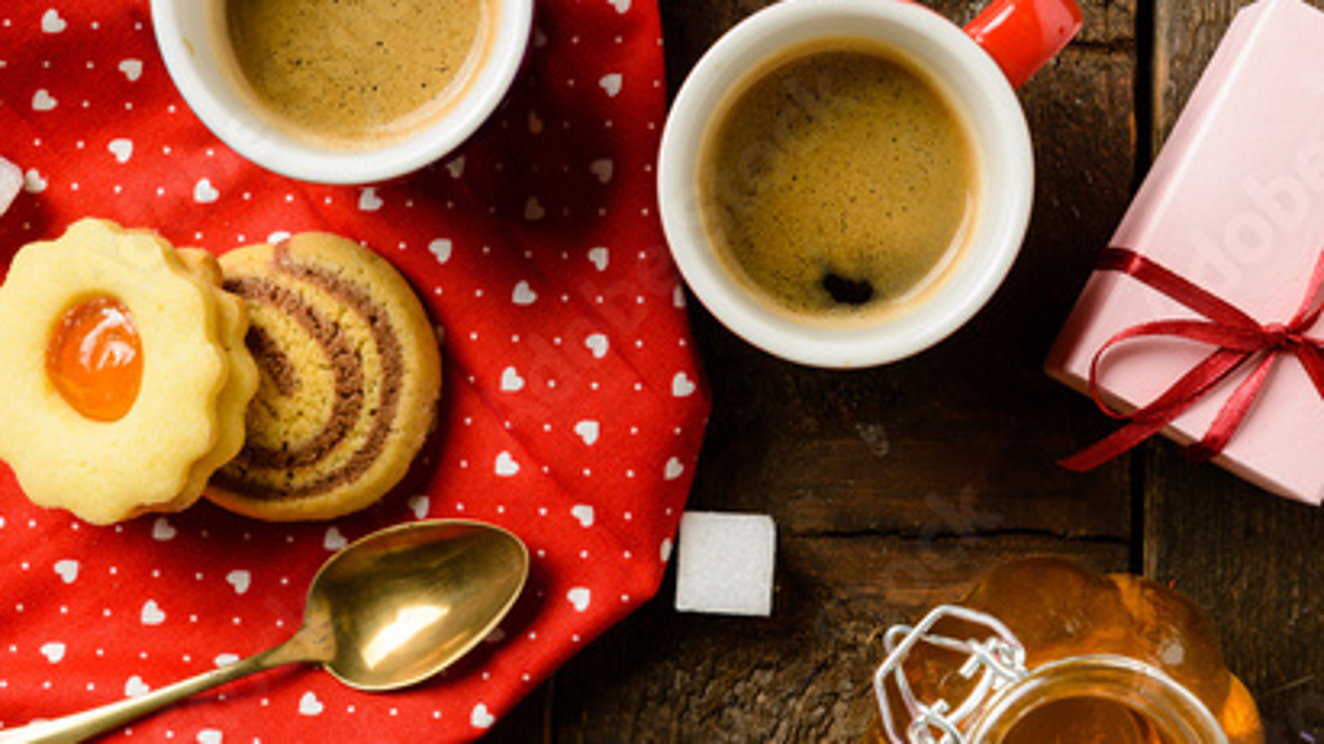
depth at the spoon bowl at (417,600) (cm) ... 37
the jam-filled cookie at (114,372) / the spoon bowl at (417,600) distance (cm) ... 7
pixel (1096,20) to pixel (616,458) dist (cm) ... 12
